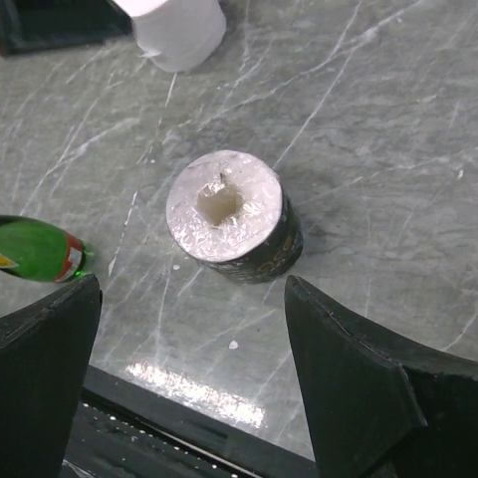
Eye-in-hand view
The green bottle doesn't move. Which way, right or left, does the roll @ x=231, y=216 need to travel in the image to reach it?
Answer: left
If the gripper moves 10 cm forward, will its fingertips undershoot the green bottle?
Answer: Yes
